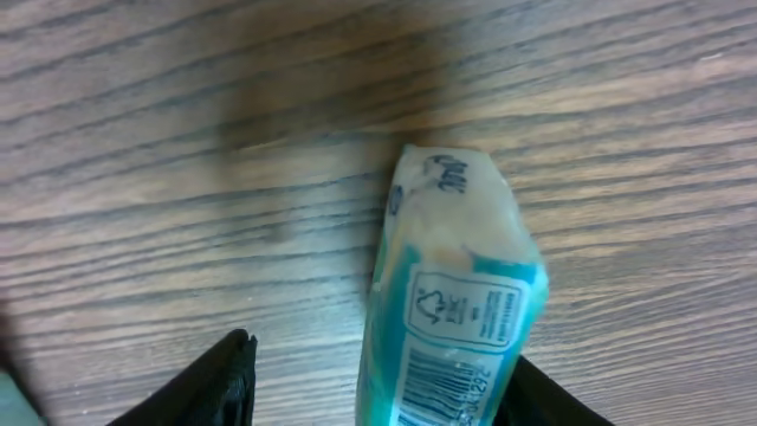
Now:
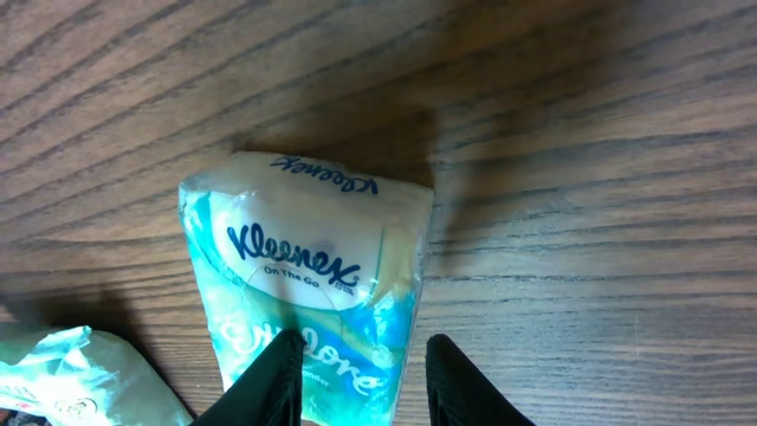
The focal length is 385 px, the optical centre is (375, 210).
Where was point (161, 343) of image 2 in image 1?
[40, 359]
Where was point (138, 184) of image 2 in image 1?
[46, 151]
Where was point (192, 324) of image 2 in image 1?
[90, 327]
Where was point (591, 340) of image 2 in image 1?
hidden
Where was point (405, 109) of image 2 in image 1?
[349, 80]
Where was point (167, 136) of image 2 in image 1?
[94, 96]
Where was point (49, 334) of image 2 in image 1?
out of view
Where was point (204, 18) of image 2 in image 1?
out of view
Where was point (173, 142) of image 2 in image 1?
[100, 103]
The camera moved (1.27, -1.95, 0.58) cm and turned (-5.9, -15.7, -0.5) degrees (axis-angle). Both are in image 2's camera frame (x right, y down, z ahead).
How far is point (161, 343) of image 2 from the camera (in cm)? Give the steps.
Match in image 1: (40, 359)
Lens distortion: small
Without the rotation = (40, 359) rotated by (5.9, 15.7, 0.5) degrees = (198, 293)
Parallax in y = 293 − 343 = -50 px
Pixels from centre = 293 − 210 = 83 px
Depth = (focal length × move down − pixels from centre × move ahead) ÷ parallax = (385 × (-1.95) − 83 × 0.58) ÷ (-50) = (-750.75 − 48.14) ÷ (-50) = -798.89 ÷ (-50) = 16.0 cm
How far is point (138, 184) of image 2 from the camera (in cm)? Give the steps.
Match in image 1: (46, 151)
Lens distortion: small
Without the rotation = (46, 151) rotated by (5.9, 15.7, 0.5) degrees = (193, 121)
Parallax in y = 121 − 184 = -63 px
Pixels from centre = 121 − 210 = -89 px
Depth = (focal length × move down − pixels from centre × move ahead) ÷ parallax = (385 × (-1.95) − (-89) × 0.58) ÷ (-63) = (-750.75 − (-51.62)) ÷ (-63) = -699.13 ÷ (-63) = 11.1 cm
